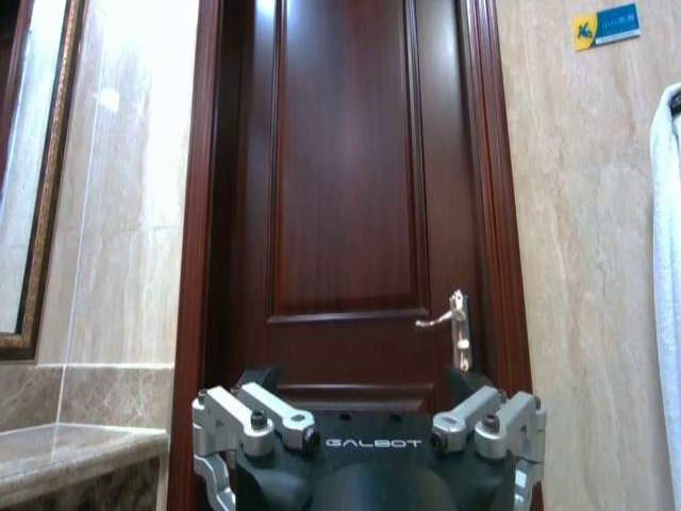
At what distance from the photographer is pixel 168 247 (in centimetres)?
97.6

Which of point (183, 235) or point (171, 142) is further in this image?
point (171, 142)

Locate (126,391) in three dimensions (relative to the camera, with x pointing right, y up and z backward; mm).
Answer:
(-585, -261, -904)

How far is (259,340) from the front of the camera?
0.970 metres

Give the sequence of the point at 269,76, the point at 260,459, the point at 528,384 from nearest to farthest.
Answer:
the point at 260,459 → the point at 528,384 → the point at 269,76

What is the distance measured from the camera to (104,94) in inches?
44.68

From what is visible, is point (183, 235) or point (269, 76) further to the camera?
point (269, 76)

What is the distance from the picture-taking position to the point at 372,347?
2.918ft

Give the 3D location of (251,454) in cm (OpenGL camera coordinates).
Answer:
(-3.9, -6.0, -14.1)

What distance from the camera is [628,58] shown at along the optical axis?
75.4 cm

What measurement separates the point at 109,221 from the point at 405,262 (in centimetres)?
89.5

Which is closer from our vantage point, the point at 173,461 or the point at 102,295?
the point at 173,461

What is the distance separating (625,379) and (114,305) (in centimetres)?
124.5

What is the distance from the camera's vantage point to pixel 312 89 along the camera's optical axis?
41.74 inches

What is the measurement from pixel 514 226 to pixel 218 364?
781 millimetres

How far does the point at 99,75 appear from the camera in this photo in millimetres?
1151

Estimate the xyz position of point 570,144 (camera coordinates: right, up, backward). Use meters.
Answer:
(0.486, 0.188, -0.754)

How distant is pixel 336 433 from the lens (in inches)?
5.16

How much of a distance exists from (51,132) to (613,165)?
1.456 m

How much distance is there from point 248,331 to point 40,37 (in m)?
1.180

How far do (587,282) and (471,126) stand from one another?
370mm

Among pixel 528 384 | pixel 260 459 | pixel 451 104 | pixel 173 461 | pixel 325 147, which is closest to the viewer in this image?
pixel 260 459

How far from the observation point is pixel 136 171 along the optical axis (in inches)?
41.45
